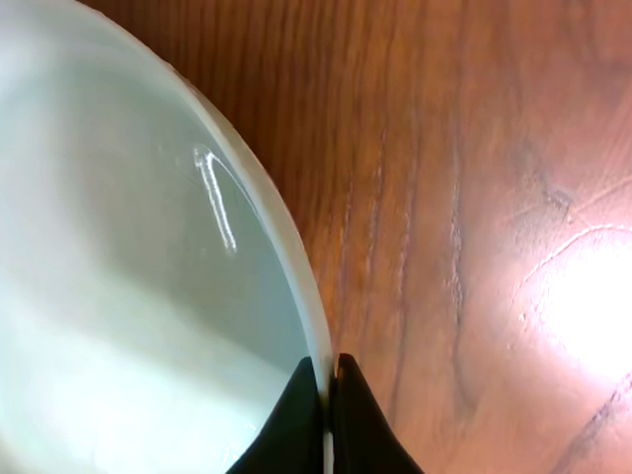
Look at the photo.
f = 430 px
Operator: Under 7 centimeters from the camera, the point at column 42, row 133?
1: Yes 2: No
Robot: 2: No
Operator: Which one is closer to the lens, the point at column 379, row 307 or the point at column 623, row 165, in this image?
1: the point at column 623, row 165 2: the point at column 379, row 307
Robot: 1: the point at column 623, row 165
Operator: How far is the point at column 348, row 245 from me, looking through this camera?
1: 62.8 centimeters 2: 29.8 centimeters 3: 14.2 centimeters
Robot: 3: 14.2 centimeters
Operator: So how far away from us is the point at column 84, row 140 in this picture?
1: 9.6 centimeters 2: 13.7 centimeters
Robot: 2: 13.7 centimeters
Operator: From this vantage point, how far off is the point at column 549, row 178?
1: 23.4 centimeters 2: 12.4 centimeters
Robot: 2: 12.4 centimeters
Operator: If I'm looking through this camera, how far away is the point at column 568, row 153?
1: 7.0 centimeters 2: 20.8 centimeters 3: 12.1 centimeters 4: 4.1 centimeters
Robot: 3: 12.1 centimeters
